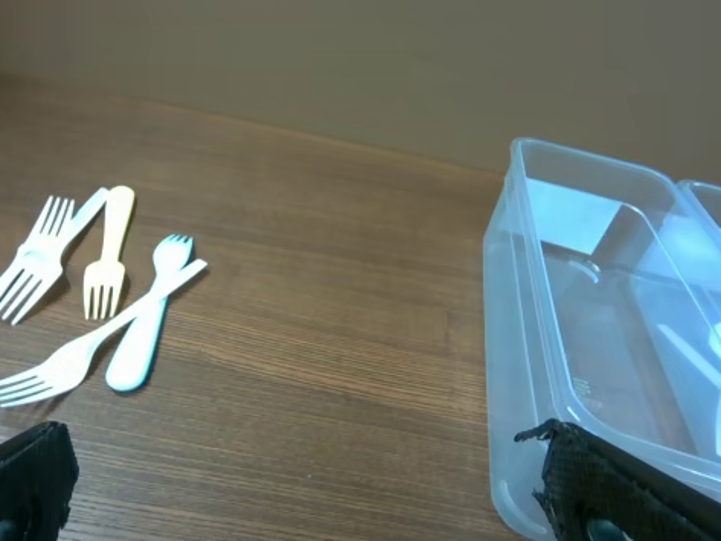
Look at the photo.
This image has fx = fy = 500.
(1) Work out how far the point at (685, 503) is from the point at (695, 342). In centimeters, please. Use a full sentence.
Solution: The 3D distance between the point at (685, 503) and the point at (695, 342) comes to 35 centimeters.
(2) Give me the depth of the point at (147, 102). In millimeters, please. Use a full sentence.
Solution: The point at (147, 102) appears at a camera distance of 584 millimeters.
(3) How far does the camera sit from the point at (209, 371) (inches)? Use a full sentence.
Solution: The estimated depth of the point at (209, 371) from the camera is 12 inches.
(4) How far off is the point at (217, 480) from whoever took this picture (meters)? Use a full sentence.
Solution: The estimated depth of the point at (217, 480) from the camera is 0.24 meters.
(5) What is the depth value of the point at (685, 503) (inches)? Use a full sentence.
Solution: In camera coordinates, the point at (685, 503) has a depth of 3 inches.
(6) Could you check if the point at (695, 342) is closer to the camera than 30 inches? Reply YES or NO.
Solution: YES.
